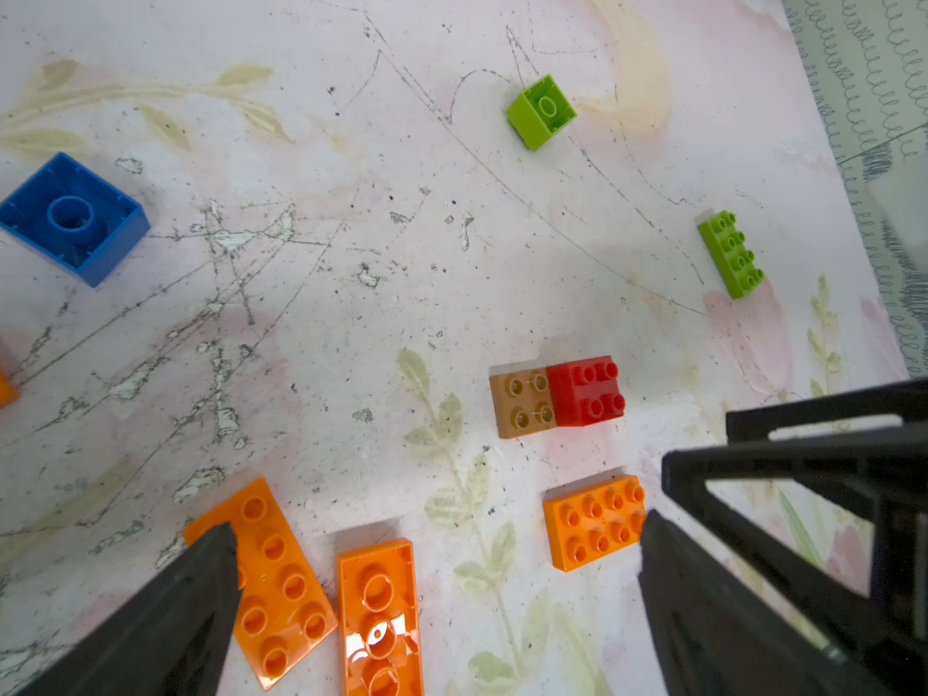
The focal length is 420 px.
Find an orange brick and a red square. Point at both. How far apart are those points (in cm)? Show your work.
Orange brick: at (284, 615), depth: about 16.1 cm
Red square: at (586, 399), depth: about 22.5 cm
Difference in the image plane: about 15.1 cm
Depth difference = 22.5 - 16.1 = 6.4 cm
Total distance = sqrt(difference in the image plane^2 + depth difference^2) = sqrt(15.1^2 + 6.4^2) = 16.4 cm
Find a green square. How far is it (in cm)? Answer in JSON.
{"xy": [540, 113], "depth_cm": 27.0}
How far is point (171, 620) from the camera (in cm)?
7.1
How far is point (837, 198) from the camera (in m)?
0.467
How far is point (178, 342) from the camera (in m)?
0.175
